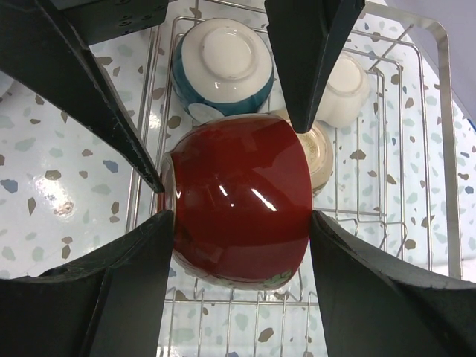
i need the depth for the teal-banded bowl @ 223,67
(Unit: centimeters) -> Roughly 28.0 cm.
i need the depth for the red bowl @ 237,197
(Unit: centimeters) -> Roughly 13.9 cm.
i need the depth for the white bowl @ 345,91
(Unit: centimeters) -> Roughly 33.3 cm.
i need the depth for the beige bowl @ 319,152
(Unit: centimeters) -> Roughly 28.6 cm.
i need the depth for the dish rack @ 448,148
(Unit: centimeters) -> Roughly 30.1 cm.
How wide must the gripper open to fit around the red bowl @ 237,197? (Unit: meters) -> 0.068 m wide.
